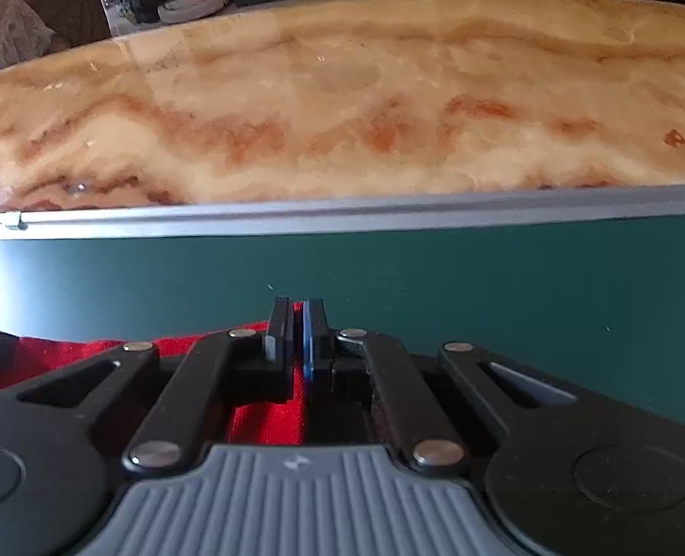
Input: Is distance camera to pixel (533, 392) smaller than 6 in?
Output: Yes
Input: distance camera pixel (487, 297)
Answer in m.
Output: Roughly 0.202 m.
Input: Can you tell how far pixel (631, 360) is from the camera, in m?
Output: 0.175 m or so.
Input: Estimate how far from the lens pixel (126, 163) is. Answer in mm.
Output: It's roughly 302 mm from the lens.
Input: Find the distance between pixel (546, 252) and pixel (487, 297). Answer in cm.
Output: My estimate is 3.8 cm.
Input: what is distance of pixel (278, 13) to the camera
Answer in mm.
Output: 405 mm or so.
